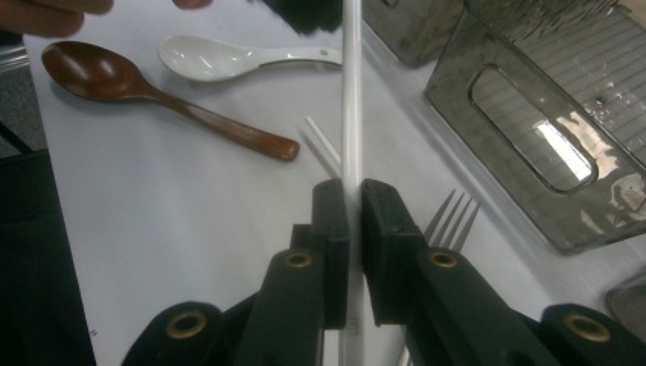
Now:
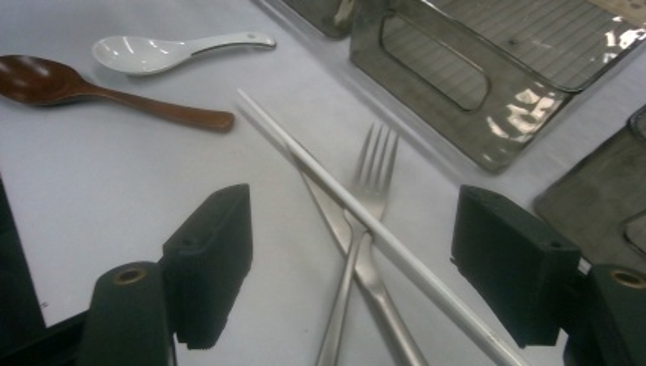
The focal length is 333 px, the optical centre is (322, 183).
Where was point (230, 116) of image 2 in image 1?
[296, 145]
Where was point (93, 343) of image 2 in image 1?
on the gripper
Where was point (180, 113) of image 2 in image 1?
[243, 134]
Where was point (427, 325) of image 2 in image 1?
out of view
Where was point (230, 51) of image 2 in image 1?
[298, 65]
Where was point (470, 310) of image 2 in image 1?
out of view
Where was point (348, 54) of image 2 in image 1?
[423, 88]
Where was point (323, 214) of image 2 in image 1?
hidden
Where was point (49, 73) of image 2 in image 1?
[111, 68]
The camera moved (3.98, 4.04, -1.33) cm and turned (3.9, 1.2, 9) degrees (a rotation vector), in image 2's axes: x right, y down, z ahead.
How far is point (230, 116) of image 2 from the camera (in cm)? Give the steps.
Match in image 1: (296, 145)
Lens distortion: small
Without the rotation = (296, 145) rotated by (-3.9, -1.2, -9) degrees = (285, 173)
Disparity in y = 173 - 116 = 57 px
Pixels from centre = 173 - 183 = -10 px
Depth = (focal length * move down - pixels from centre * move ahead) / disparity = (333 * 4.04 - (-10) * (-1.33)) / 57 = (1345.32 - 13.3) / 57 = 1332.02 / 57 = 23.4 cm
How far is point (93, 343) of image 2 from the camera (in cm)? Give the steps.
Match in image 1: it moves with the camera, so can't triangulate
Depth by eye ≈ 4.9 cm
